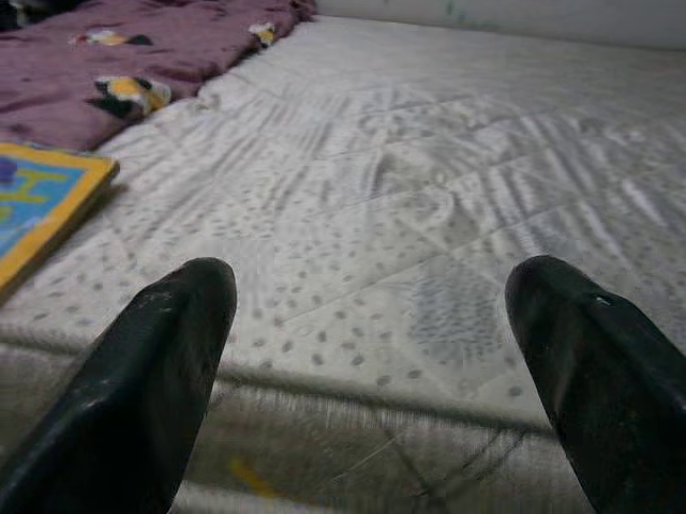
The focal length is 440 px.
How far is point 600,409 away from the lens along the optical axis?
6.7 cm

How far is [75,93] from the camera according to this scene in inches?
19.58

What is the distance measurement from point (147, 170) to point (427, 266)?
28.6cm

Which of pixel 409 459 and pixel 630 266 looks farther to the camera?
pixel 630 266

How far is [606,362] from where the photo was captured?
0.065 meters

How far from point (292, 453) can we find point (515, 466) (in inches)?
4.39

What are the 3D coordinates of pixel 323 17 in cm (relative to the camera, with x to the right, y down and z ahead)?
(-6.6, -69.0, 124.5)

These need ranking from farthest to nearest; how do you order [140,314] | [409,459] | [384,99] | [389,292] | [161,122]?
1. [384,99]
2. [161,122]
3. [389,292]
4. [409,459]
5. [140,314]

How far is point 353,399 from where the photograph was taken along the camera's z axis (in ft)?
0.747

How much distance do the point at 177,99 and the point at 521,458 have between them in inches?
23.31

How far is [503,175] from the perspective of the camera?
0.463 metres

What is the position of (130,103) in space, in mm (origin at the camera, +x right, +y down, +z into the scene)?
(-255, -183, 513)

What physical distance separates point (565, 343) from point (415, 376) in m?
0.172

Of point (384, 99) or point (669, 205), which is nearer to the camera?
point (669, 205)

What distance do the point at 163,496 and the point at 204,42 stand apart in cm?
87.2

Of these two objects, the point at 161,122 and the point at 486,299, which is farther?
the point at 161,122

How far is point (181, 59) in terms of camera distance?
658 mm

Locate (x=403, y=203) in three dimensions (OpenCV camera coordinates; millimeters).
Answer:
(52, -49, 397)

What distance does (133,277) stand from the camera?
0.292m

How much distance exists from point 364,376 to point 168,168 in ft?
1.007

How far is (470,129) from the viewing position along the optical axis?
0.575 metres

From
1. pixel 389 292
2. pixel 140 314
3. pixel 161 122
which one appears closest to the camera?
pixel 140 314

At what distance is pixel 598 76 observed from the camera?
0.896 metres
